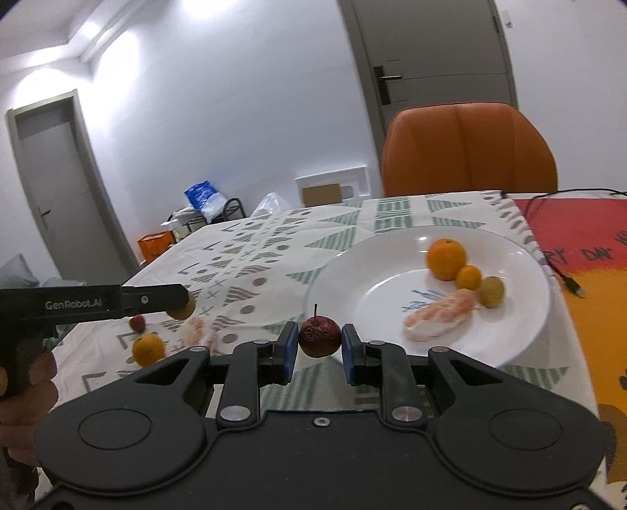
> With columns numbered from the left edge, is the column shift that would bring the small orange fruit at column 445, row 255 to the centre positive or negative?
negative
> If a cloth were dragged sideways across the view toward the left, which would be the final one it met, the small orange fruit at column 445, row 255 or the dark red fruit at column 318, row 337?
the dark red fruit
